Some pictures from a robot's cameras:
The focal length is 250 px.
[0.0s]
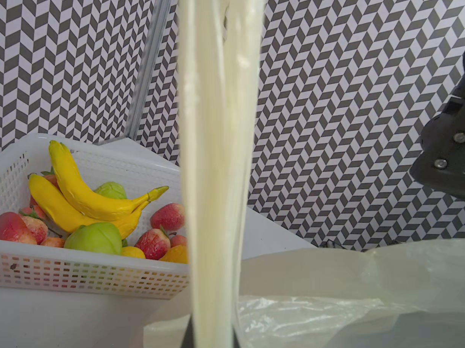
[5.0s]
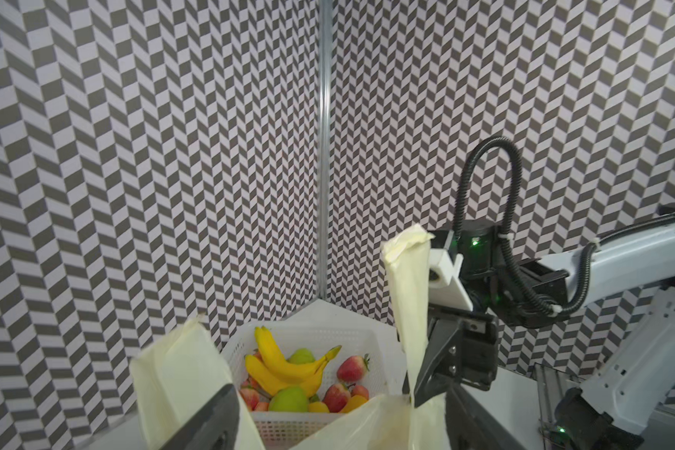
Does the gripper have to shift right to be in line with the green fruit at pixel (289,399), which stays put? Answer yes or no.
no

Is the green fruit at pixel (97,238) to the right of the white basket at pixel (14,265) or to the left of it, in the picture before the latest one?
right

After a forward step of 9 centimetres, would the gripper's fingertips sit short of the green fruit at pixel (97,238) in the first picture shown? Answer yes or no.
yes

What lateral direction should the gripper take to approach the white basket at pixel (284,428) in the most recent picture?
left

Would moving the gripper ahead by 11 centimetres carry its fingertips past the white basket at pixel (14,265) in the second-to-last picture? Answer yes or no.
no

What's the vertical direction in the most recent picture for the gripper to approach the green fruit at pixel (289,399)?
down

